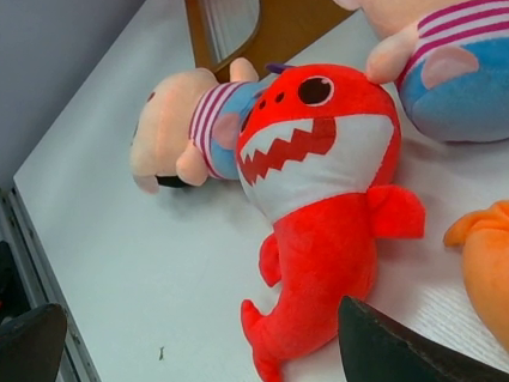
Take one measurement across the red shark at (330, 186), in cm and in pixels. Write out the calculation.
Actual size: about 17.5 cm
Opposite edges: (328, 64), (334, 335)
Apparent size = sqrt((334 - 328)^2 + (335 - 64)^2) = 271 px
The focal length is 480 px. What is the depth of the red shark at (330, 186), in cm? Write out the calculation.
Depth = focal length * actual size / apparent size = 480 * 17.5 / 271 = 31.0 cm
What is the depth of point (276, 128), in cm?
29.9
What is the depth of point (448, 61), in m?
0.271
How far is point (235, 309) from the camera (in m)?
0.394
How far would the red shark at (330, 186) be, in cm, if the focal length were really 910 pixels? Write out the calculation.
Depth = focal length * actual size / apparent size = 910 * 17.5 / 271 = 58.8 cm
